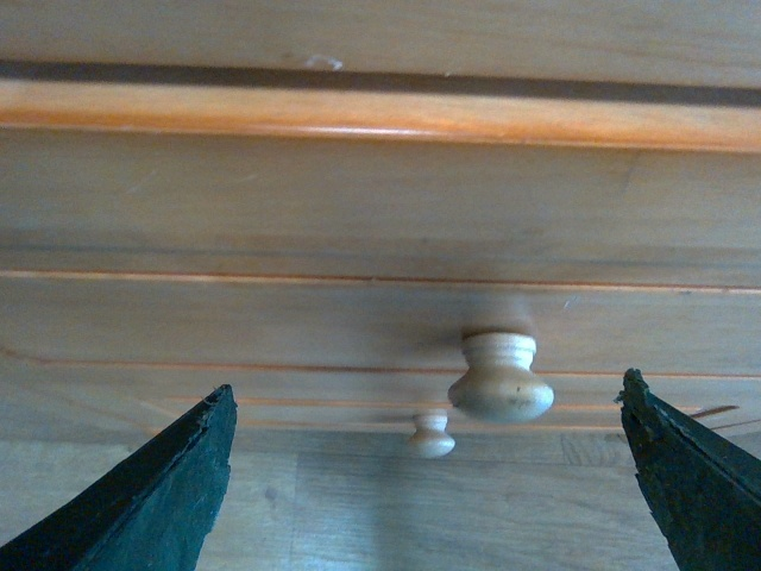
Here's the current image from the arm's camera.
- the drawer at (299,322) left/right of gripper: Left
